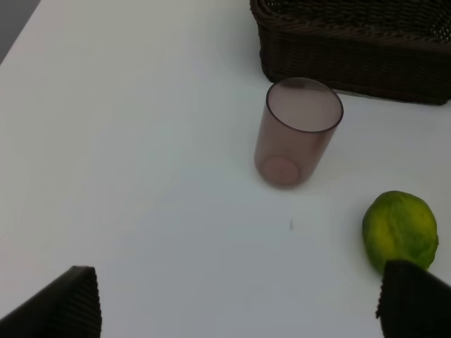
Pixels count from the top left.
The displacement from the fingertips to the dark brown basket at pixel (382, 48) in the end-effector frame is 162 mm to the right, 17 mm up and 370 mm forward.
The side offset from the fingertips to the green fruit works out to 141 mm to the right.
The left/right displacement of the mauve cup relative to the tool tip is 68 mm to the right.
